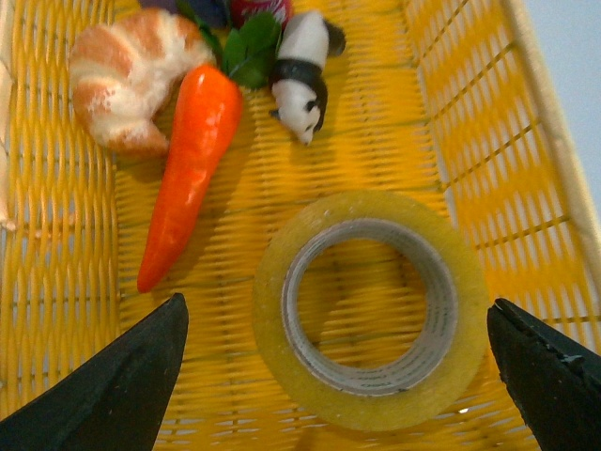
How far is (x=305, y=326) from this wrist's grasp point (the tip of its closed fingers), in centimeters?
12.6

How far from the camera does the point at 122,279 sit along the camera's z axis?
23.9cm

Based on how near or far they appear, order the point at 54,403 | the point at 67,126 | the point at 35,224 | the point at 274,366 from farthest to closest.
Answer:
1. the point at 67,126
2. the point at 35,224
3. the point at 274,366
4. the point at 54,403

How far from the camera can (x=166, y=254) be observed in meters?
0.218

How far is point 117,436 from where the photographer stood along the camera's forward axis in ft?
0.231

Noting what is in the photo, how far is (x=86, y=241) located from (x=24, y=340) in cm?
6.4

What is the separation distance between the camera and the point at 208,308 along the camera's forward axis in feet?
0.756

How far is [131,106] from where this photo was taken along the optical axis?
0.226m

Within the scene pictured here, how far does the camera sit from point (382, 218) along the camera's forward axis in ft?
0.593

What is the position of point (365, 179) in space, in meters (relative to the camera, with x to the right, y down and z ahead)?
(0.042, -0.032, 0.239)

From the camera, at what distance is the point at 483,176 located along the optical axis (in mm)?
208

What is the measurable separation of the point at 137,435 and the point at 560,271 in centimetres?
18.3

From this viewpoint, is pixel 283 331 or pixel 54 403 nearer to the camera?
pixel 54 403

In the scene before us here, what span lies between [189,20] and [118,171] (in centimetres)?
11.0

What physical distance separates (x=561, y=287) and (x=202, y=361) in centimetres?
19.5

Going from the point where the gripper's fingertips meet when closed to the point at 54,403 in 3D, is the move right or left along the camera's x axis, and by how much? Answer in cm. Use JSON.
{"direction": "left", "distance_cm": 5.0}

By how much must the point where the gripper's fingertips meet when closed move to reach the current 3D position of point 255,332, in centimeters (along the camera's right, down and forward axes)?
(-3.0, 2.6, 7.4)

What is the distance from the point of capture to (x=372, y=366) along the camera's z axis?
216 millimetres

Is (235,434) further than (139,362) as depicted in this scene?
Yes

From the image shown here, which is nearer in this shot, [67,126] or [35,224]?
[35,224]

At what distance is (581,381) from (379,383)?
11.5 cm

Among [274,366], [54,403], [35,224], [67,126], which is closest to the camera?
[54,403]

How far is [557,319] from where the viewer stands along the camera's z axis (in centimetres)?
17.6

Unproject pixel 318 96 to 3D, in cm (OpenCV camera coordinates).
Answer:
(1.1, -7.9, 22.1)

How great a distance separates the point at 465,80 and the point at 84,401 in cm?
23.2

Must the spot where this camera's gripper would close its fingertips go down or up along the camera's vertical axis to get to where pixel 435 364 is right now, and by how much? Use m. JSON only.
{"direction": "down", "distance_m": 0.039}

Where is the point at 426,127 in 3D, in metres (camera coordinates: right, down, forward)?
(0.083, -0.067, 0.243)
